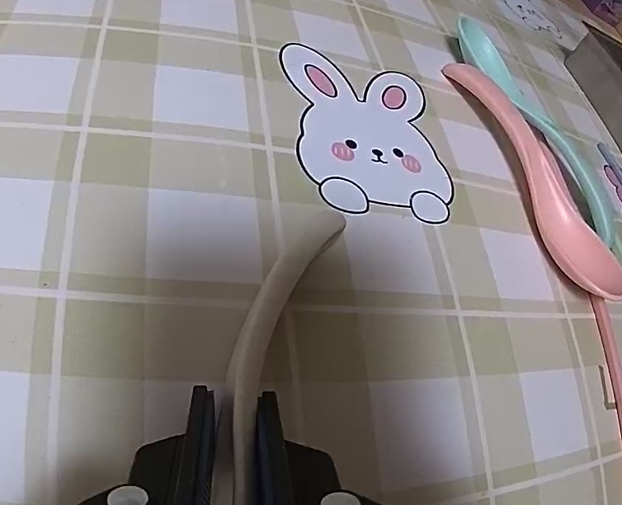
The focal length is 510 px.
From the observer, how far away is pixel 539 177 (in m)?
0.218

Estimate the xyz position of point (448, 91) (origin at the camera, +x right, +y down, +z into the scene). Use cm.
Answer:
(7.4, -8.4, 25.1)

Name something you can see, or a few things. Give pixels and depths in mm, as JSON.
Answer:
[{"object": "beige spoon", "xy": [275, 289], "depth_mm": 149}]

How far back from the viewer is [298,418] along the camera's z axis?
0.135 meters

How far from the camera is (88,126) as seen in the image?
0.156 metres

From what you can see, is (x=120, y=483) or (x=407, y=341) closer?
(x=120, y=483)

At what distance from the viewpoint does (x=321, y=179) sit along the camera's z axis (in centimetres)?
18.2

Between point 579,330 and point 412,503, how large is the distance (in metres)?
0.117

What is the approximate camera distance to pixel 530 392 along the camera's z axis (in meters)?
0.172

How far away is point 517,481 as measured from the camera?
151 mm

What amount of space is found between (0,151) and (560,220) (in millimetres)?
226

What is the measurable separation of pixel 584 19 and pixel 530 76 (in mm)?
295

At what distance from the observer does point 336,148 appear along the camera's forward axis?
0.194 metres

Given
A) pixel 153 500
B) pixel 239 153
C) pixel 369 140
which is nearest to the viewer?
pixel 153 500

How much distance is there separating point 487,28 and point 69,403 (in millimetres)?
345

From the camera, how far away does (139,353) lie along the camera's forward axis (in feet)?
0.415

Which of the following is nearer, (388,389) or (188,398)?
(188,398)

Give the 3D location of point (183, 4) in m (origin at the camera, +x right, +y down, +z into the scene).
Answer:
(-0.055, -0.116, 0.210)
